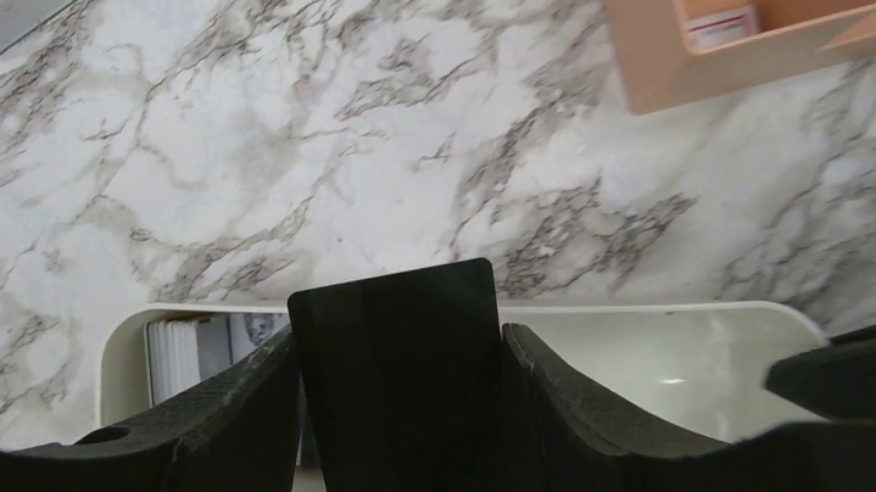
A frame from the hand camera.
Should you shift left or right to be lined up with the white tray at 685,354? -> right
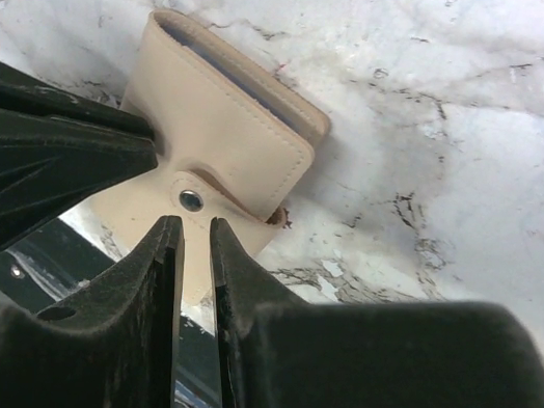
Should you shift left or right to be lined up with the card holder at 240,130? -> right
